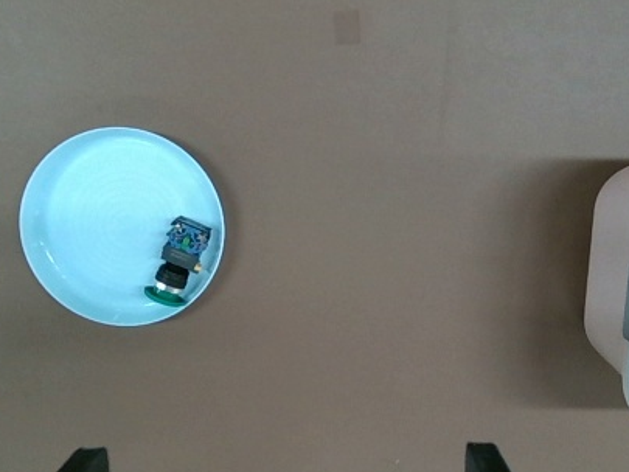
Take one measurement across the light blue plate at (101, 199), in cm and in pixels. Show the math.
Real size ≈ 18.4 cm
Opposite edges: (49, 154), (194, 299)
Size in the image = √((194 − 49)² + (299 − 154)²) = 205 px
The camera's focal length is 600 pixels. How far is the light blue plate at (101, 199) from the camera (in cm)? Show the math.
Distance = focal length × real size / size in the image = 600 × 18.4 / 205 = 53.9 cm
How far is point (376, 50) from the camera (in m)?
0.55
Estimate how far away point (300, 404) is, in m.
0.60
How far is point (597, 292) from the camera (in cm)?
55.4
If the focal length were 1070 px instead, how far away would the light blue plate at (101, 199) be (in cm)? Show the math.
Distance = focal length × real size / size in the image = 1070 × 18.4 / 205 = 96.0 cm
